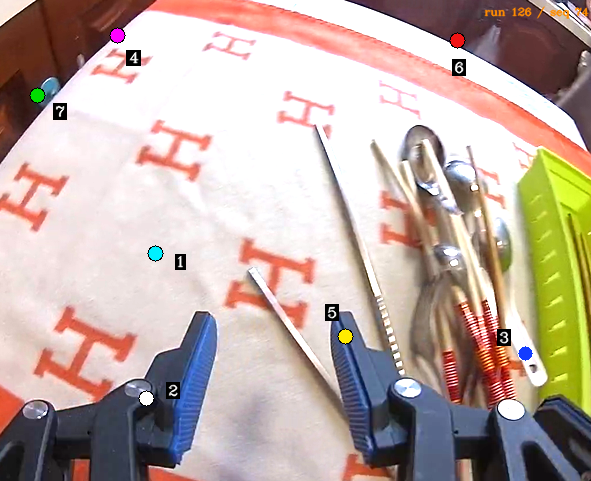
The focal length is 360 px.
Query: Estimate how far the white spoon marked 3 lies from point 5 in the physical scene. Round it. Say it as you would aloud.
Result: Seventeen centimetres
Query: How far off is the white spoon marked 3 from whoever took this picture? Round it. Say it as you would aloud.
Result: Nineteen centimetres
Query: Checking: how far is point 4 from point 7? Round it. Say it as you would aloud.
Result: Twelve centimetres
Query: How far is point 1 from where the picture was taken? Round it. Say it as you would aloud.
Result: Twenty centimetres
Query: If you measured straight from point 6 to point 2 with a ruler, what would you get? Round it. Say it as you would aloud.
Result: One hundred eighteen centimetres
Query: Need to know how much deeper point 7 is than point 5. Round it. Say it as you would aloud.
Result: Nineteen centimetres
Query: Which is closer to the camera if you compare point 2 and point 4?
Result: Point 2
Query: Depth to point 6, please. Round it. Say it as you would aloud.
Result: Eighty-nine centimetres
